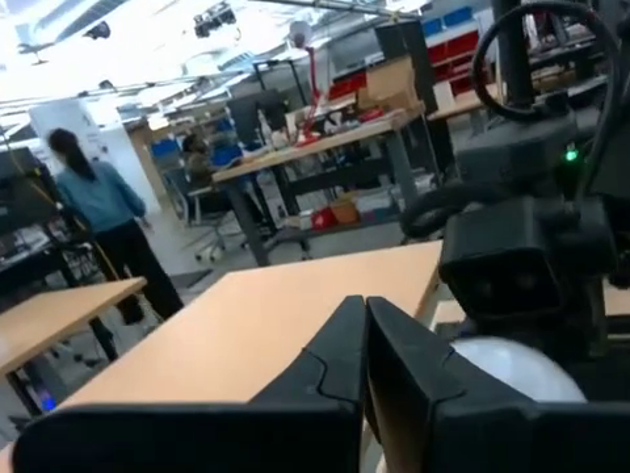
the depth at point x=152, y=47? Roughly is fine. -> 458 centimetres
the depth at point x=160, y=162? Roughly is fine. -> 487 centimetres
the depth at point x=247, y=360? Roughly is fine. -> 82 centimetres
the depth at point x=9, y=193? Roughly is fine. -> 207 centimetres
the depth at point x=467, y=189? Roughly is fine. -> 24 centimetres
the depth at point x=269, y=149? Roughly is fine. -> 273 centimetres
